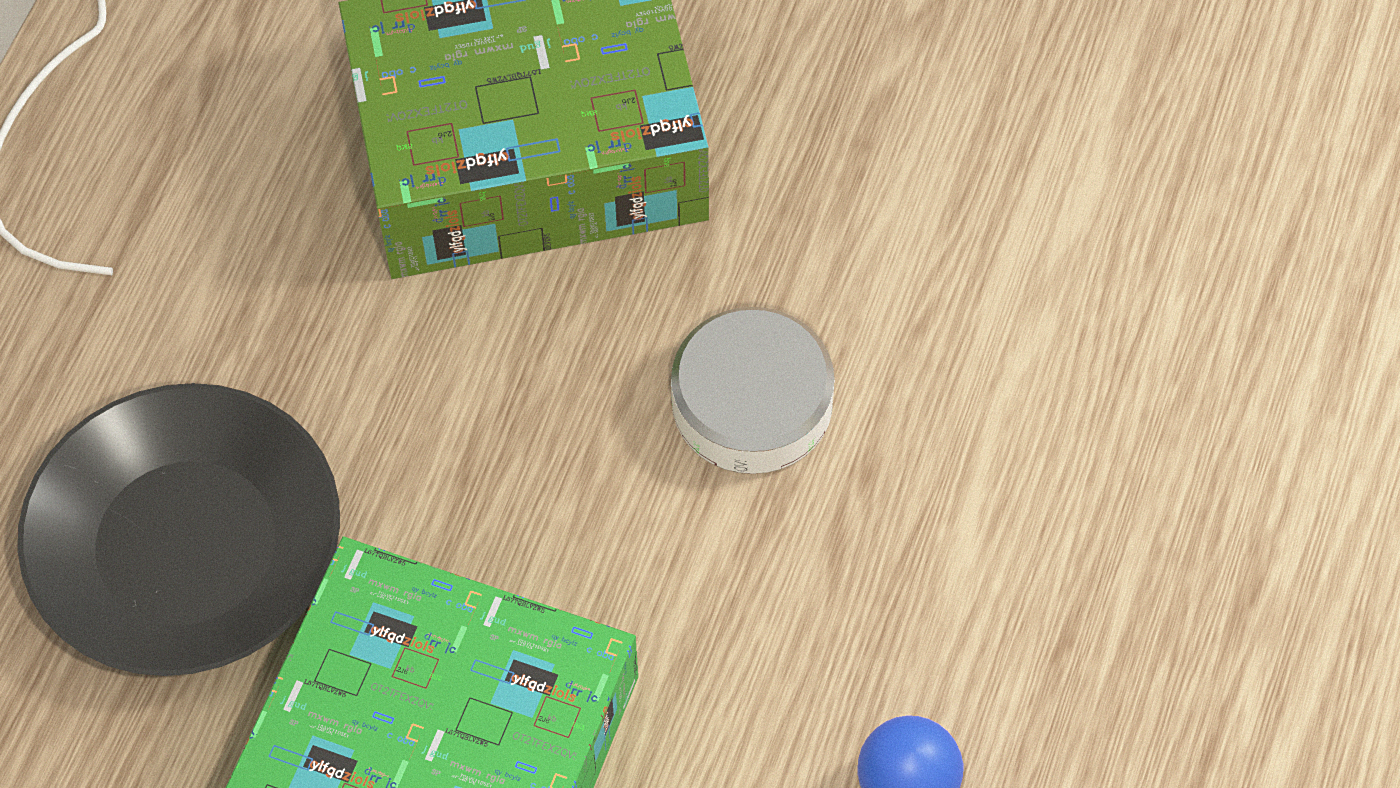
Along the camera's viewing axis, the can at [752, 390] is 5.0 ft out.
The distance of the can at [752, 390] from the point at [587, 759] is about 0.7 ft.
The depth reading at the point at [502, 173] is 5.0 ft.
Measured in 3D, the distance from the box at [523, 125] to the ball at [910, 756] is 1.3 ft.
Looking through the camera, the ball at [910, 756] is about 4.6 ft away.
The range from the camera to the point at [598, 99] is 5.1 ft.
